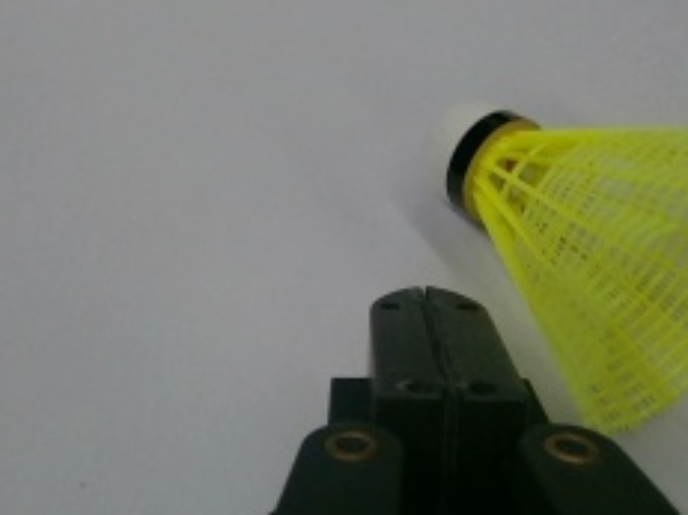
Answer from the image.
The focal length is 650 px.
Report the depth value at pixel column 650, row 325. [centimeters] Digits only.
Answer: 14.3
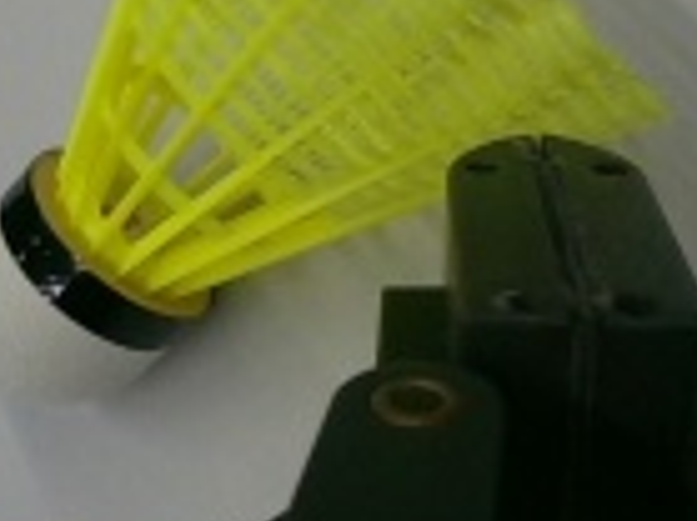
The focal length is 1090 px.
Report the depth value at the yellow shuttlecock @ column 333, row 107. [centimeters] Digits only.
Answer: 10.9
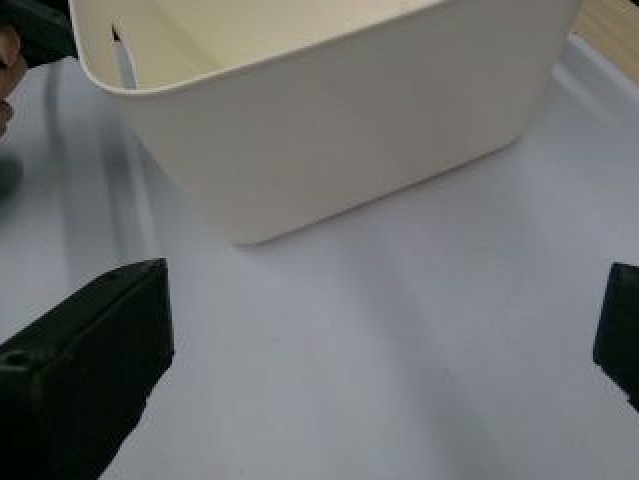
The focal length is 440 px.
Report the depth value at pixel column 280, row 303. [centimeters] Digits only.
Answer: 28.1
